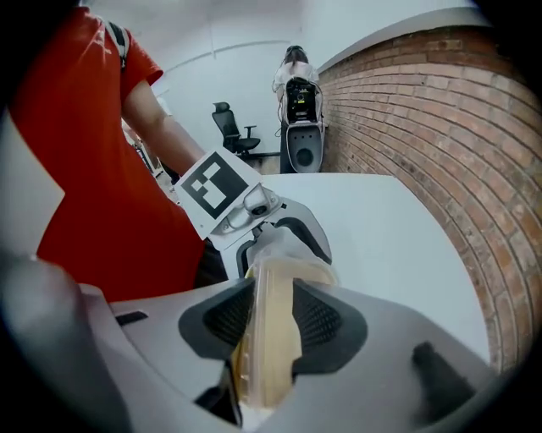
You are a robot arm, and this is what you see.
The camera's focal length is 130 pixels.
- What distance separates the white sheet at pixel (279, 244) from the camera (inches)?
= 10.2
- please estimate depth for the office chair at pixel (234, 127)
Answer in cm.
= 210.7
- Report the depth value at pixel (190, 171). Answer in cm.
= 11.5
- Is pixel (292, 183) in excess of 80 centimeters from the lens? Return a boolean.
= False
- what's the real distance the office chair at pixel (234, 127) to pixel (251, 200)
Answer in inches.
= 106.5
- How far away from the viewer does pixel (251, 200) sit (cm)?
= 13.4
